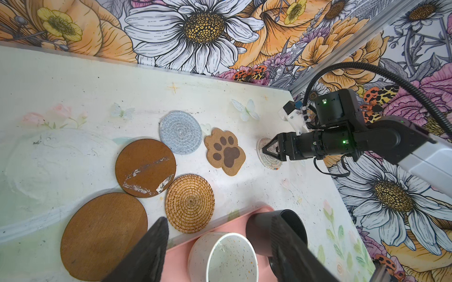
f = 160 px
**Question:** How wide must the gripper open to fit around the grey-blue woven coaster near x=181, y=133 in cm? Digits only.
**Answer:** 10.4

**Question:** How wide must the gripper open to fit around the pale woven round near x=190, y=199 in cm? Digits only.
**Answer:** 10.4

